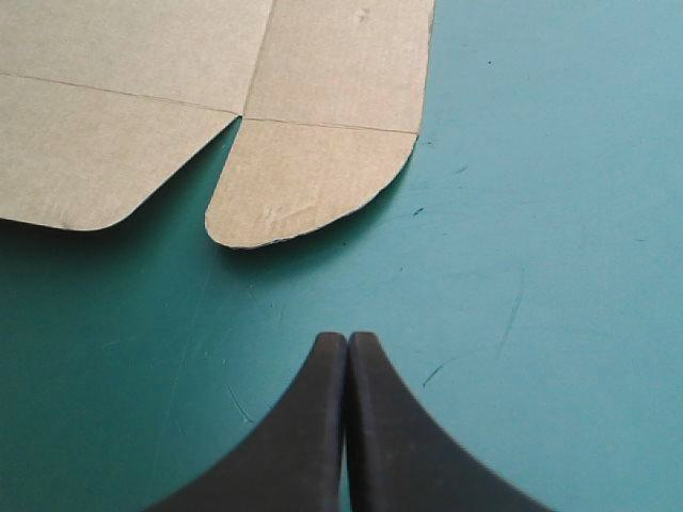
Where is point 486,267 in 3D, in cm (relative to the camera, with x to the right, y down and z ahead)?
(6.8, 1.7, 24.7)

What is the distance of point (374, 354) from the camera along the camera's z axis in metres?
0.105

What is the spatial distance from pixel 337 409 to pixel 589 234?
0.203 metres

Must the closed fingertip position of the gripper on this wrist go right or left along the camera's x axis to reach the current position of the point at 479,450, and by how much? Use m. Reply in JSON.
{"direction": "right", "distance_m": 0.054}

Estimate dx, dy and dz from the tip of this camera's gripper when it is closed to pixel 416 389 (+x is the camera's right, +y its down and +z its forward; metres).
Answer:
(0.031, 0.035, 0.102)

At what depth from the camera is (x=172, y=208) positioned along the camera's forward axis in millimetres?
273

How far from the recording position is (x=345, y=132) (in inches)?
11.16

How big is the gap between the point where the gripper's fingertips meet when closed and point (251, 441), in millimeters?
49

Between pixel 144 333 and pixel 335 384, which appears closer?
pixel 335 384

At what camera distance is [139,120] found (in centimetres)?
29.5

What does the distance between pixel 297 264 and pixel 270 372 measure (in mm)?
52

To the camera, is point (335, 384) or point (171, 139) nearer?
point (335, 384)

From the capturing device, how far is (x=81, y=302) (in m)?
0.253

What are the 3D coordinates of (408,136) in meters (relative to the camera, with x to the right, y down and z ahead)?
(0.036, -0.051, 0.280)

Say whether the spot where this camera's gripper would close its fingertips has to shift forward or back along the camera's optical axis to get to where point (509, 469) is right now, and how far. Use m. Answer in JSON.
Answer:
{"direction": "forward", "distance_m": 0.086}

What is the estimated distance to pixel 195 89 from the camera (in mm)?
306

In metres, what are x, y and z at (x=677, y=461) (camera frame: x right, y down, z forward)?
(0.130, 0.089, 0.205)

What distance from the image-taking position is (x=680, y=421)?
211 millimetres

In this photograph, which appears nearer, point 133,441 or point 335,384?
point 335,384

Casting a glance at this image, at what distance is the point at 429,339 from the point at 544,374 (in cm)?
4.9

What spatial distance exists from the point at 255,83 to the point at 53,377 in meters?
0.183

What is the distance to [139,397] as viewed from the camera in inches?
9.09

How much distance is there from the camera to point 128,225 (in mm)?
270

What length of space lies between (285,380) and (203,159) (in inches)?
5.03

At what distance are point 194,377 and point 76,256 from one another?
90 mm
